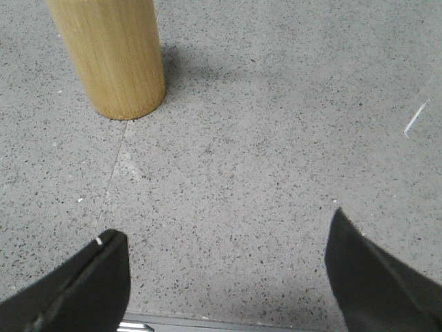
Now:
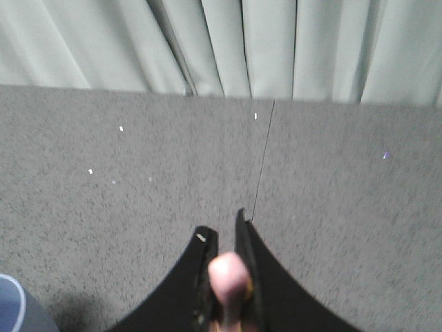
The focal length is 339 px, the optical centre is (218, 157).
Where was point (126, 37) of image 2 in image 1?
out of view
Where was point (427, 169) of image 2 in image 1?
out of view
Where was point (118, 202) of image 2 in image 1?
out of view
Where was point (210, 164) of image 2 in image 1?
out of view
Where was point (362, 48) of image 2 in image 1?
out of view
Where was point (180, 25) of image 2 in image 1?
out of view
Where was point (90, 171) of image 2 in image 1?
out of view
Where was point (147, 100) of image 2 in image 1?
out of view
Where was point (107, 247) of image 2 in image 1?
[21, 17]
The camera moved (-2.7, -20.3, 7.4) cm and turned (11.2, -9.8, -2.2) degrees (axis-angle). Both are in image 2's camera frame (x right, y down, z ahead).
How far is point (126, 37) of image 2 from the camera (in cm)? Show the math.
Same point in image 1: out of view, so can't triangulate
Depth by eye: about 56.0 cm
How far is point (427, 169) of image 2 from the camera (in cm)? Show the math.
Same point in image 1: out of view, so can't triangulate
Depth by eye: about 45.6 cm
